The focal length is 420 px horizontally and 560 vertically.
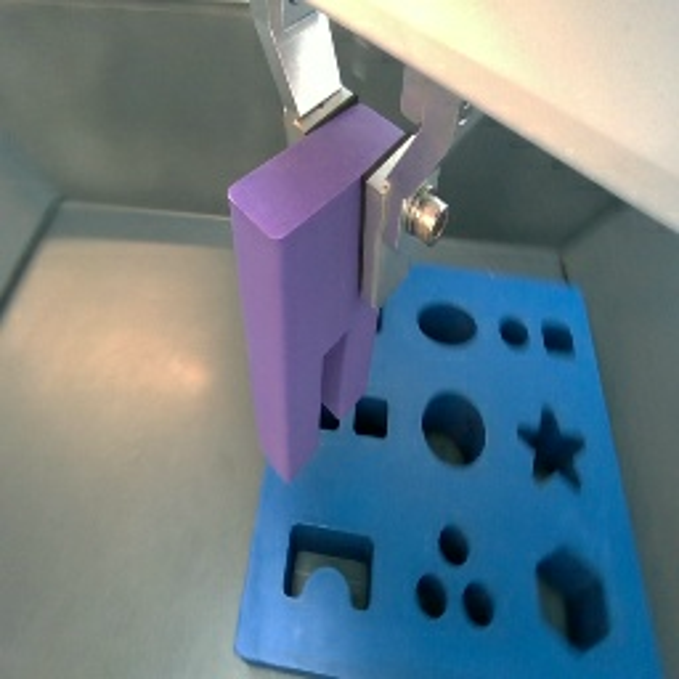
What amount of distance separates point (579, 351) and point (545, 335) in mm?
27

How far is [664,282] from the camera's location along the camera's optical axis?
12.66 inches

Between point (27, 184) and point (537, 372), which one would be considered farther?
point (27, 184)

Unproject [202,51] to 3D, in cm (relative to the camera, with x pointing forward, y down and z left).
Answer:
(34.0, -17.9, 10.7)

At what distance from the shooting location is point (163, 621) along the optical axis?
274 millimetres

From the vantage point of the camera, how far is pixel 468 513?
0.257 m

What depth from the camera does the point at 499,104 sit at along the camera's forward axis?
0.227ft

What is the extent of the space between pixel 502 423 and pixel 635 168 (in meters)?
0.243

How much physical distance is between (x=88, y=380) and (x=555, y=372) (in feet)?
1.232

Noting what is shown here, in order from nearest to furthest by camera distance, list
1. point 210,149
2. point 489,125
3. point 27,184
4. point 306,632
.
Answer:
1. point 306,632
2. point 489,125
3. point 210,149
4. point 27,184

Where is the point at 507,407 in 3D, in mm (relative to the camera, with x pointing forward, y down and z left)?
(289, 36, -123)

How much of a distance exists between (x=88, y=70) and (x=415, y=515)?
1.260 feet

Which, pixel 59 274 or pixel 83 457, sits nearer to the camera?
pixel 83 457

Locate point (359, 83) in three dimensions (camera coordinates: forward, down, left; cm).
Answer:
(36.2, -16.9, -2.4)

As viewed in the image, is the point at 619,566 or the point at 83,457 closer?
the point at 619,566

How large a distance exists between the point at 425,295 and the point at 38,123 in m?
0.386

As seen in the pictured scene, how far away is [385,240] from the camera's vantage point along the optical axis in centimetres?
12.7

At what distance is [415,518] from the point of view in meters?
0.255

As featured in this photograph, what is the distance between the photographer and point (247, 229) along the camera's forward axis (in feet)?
0.378

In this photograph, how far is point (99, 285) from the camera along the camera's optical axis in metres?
0.397

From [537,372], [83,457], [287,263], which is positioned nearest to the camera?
[287,263]

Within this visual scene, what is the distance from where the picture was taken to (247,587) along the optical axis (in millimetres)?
238

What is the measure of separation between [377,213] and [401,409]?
0.181 metres
